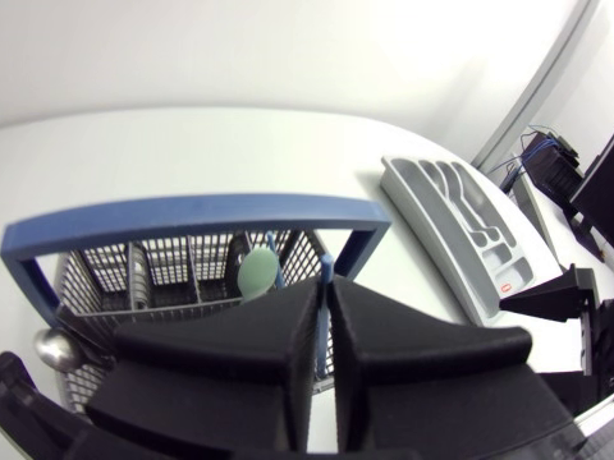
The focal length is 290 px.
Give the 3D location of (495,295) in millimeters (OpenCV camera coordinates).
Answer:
(319, 119, 412)

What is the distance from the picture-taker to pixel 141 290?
19.2cm

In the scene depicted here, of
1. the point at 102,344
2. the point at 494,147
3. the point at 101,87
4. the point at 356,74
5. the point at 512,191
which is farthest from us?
the point at 512,191

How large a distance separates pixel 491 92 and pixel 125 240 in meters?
1.236

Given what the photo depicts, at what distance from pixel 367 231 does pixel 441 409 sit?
145 mm

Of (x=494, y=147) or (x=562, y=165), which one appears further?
(x=562, y=165)

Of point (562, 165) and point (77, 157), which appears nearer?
point (77, 157)

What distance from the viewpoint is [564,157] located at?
2.827 ft

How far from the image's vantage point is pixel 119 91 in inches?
16.94

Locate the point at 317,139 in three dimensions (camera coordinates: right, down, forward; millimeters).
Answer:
(22, -187, 582)

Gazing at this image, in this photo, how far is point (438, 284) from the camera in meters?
0.430

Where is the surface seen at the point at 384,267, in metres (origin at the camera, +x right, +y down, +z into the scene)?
(0.114, 0.057, 0.418)

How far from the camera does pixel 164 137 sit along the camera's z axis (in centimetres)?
44.2

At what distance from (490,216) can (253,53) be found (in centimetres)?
63.4

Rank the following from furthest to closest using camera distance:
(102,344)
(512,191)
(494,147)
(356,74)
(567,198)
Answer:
(512,191) → (567,198) → (494,147) → (356,74) → (102,344)

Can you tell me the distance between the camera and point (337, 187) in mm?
503

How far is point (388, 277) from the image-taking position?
1.335 feet

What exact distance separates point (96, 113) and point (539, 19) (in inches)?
55.82

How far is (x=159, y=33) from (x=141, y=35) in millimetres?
35

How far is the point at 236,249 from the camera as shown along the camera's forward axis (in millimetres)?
256

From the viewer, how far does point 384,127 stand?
0.741 meters

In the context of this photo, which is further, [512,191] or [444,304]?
[512,191]

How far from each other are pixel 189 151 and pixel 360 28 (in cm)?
45.4
